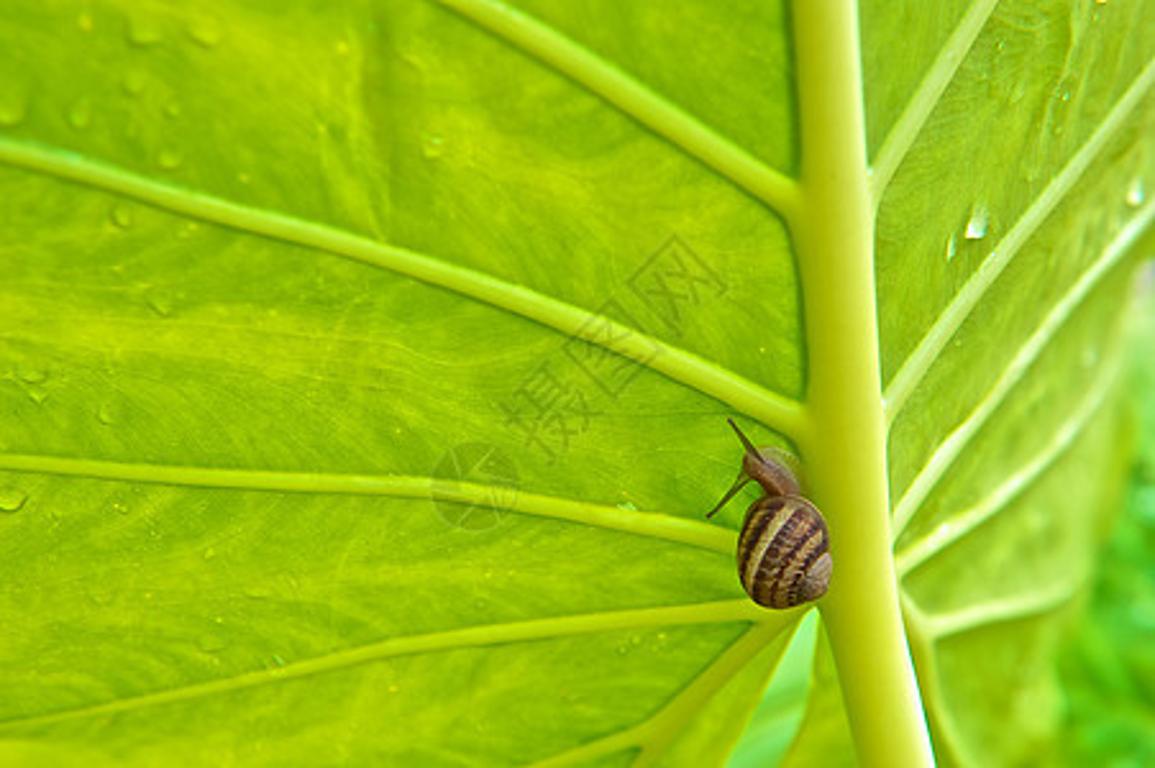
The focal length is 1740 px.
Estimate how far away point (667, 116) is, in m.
0.357
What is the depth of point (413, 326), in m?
0.369
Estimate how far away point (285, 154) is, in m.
0.347
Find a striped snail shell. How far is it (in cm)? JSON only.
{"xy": [779, 533], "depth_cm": 37.3}
